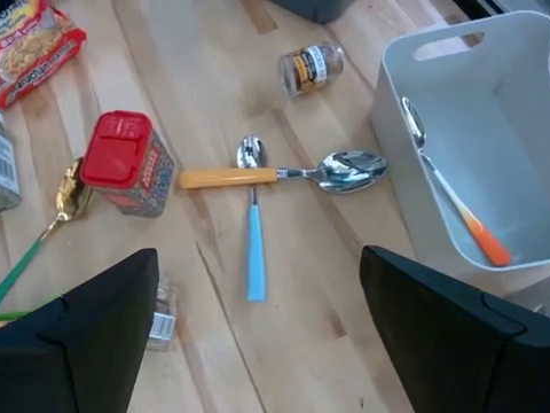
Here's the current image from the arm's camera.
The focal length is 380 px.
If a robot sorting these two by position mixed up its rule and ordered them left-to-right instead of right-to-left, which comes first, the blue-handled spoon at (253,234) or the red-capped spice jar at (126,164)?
The red-capped spice jar
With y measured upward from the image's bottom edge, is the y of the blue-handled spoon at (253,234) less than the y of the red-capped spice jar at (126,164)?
Yes
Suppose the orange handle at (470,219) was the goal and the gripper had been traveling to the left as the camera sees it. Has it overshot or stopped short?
Overshot
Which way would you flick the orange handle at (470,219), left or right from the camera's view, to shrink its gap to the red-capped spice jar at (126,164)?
Left
